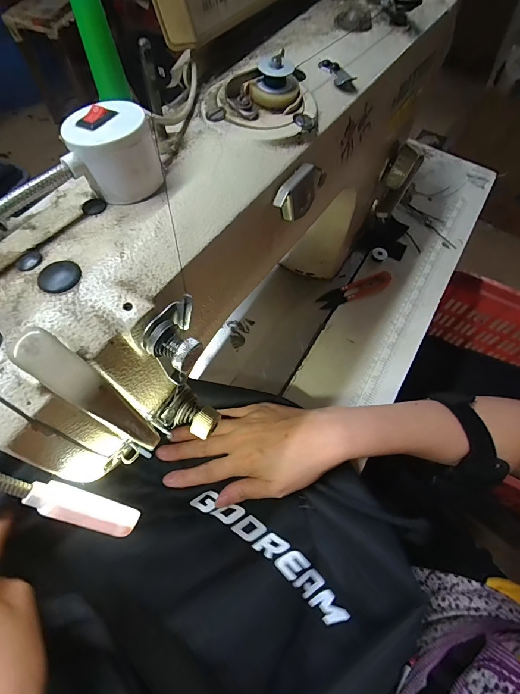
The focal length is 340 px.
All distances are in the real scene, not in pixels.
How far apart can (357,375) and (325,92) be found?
270 millimetres

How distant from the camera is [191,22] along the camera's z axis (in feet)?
0.656

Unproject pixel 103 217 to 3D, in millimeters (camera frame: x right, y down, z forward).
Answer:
(-71, -59, 154)

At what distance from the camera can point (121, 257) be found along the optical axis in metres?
0.144

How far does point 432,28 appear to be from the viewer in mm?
281

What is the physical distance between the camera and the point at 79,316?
13.1cm

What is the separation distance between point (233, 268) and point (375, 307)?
291 mm

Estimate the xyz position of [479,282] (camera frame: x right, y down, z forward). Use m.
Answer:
(0.467, -0.137, 0.718)

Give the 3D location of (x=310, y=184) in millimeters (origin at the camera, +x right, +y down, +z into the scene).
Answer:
(31, -98, 203)

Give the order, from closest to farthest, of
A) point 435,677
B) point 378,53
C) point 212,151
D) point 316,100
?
1. point 212,151
2. point 316,100
3. point 378,53
4. point 435,677

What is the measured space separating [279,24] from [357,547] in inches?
16.31

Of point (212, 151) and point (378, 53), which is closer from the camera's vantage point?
point (212, 151)

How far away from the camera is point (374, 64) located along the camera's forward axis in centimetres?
23.9

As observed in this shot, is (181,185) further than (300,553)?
No

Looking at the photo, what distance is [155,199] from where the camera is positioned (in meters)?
0.160

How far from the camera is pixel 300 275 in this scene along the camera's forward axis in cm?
45.1

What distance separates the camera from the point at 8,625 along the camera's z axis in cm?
18.6

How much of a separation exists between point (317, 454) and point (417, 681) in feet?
0.900

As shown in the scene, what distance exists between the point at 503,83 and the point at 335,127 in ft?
4.709

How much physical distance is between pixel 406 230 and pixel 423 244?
0.031 m

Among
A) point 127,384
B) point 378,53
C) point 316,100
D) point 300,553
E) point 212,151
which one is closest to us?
point 127,384

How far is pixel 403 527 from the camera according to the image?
26.6 cm

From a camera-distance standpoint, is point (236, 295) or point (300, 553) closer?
point (236, 295)
